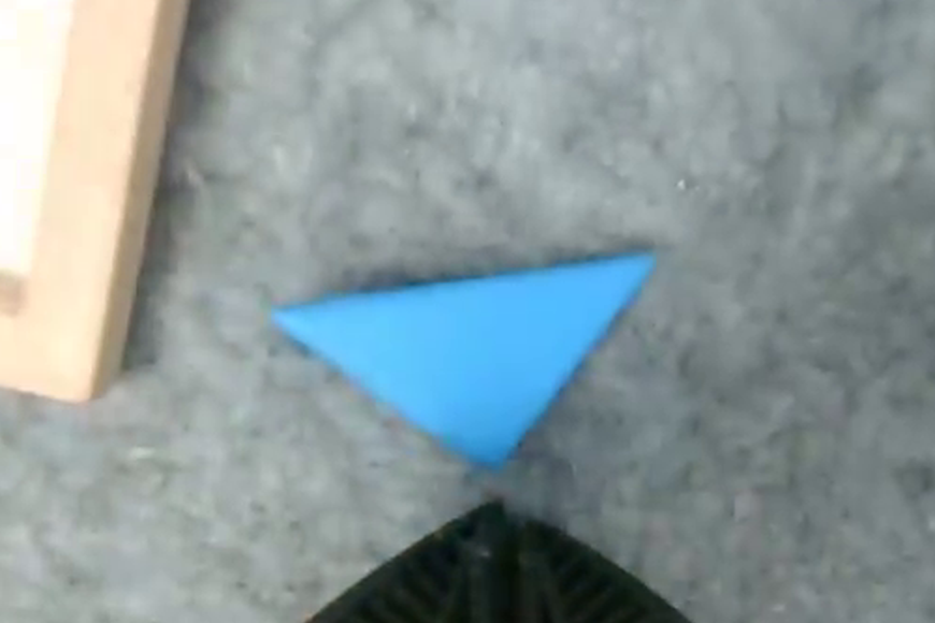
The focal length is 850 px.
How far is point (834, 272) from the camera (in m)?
0.12
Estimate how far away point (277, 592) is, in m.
0.12
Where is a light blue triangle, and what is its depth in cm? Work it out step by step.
Pixel: (472, 343)
Edge pixels: (461, 280), (487, 463)
Size in pixels = √((487 − 461)² + (463 − 280)²) = 185 px
Physical size ≈ 2.4 cm
Depth = focal length × physical size ÷ size in pixels = 850 × 2.4 ÷ 185 = 11.0 cm
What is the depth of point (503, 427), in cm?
10.8
